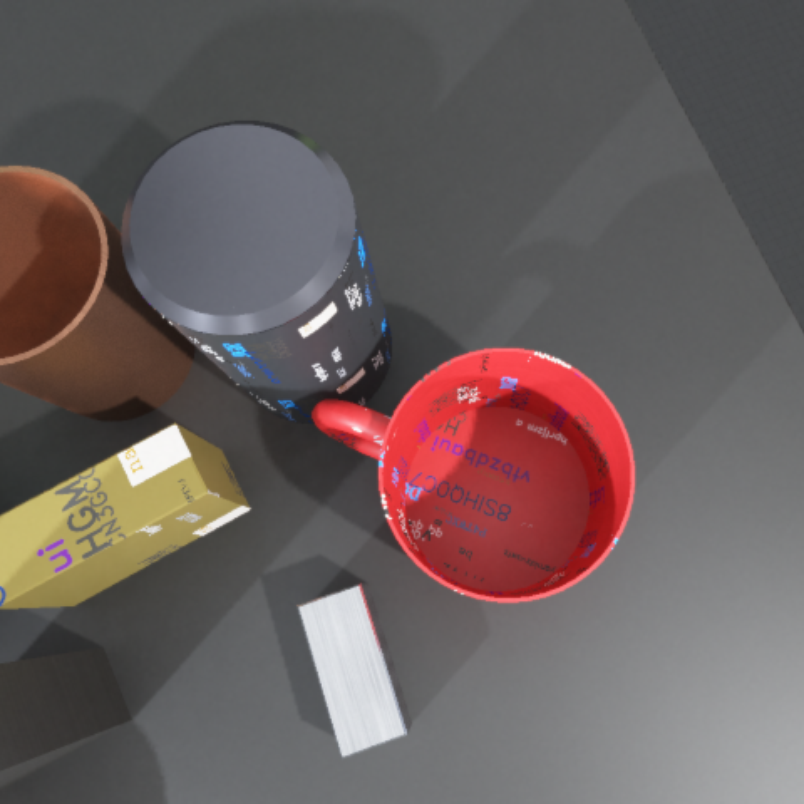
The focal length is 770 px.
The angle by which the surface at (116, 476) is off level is 0°.
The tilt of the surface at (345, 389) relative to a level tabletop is 90°.
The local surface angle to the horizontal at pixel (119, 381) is 89°.
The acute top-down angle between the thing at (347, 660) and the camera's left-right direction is 72°.
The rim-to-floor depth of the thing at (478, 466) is 7 cm.
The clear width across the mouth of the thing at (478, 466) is 8 cm.
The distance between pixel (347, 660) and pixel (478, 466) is 9 cm.
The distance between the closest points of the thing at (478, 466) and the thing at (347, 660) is 2 cm.
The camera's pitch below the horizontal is 75°.
